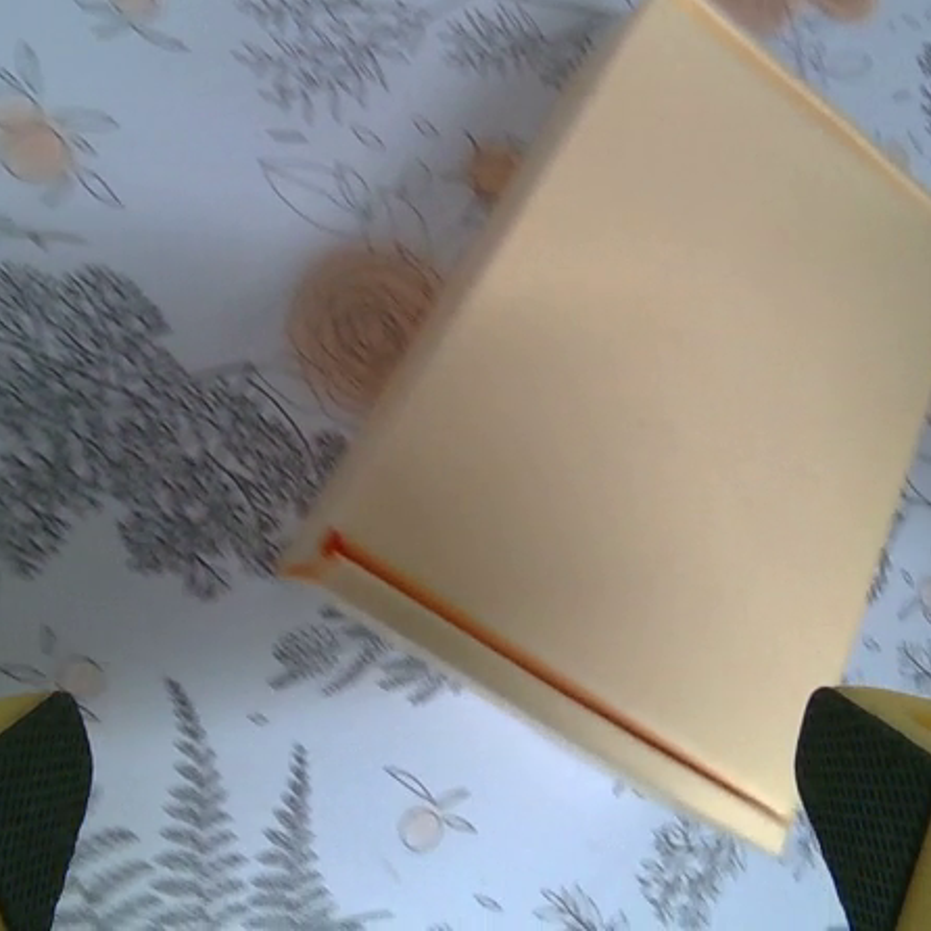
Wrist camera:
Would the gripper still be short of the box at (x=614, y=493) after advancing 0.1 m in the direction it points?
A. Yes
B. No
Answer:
B
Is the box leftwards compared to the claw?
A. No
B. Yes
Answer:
A
